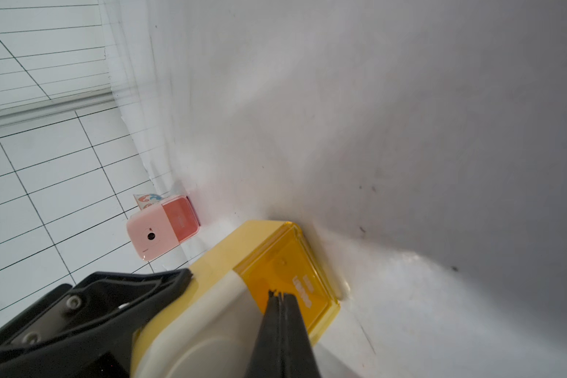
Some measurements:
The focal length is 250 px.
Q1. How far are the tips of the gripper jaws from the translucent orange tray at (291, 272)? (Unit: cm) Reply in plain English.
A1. The straight-line distance between the gripper tips and the translucent orange tray at (291, 272) is 1.8cm.

